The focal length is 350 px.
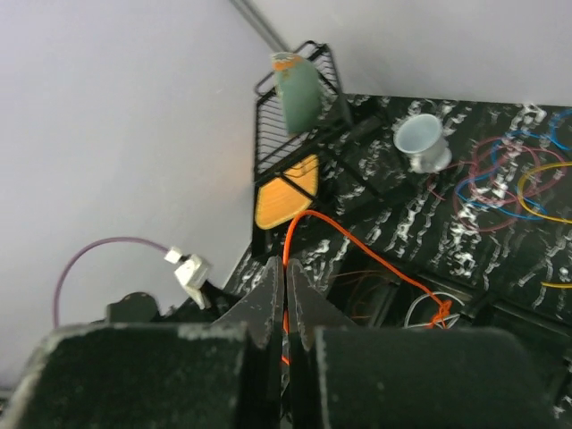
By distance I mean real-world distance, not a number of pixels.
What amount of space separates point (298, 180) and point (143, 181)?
36.7 cm

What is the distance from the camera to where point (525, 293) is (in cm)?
52.6

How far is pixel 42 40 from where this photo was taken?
62.5 cm

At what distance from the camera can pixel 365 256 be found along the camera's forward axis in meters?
0.690

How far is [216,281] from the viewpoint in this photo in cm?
99.8

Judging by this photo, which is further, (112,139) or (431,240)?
(112,139)

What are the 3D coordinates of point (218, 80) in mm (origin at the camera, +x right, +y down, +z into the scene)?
(-171, -331, 841)

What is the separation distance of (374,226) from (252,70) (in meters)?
0.499

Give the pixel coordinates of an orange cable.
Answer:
[365, 249]

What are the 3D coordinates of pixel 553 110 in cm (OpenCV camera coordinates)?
(46.7, -19.1, 61.1)

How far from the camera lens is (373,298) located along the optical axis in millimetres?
670

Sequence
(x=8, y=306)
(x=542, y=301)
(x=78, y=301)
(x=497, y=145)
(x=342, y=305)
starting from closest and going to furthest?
(x=342, y=305)
(x=542, y=301)
(x=497, y=145)
(x=8, y=306)
(x=78, y=301)

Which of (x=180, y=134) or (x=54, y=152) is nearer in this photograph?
(x=54, y=152)

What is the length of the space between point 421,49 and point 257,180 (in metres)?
0.401

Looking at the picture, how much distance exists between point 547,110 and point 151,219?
85.3 cm

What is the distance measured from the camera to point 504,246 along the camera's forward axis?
57.1 centimetres

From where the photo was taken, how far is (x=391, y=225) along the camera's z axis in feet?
2.358

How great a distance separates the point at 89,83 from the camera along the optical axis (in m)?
0.687
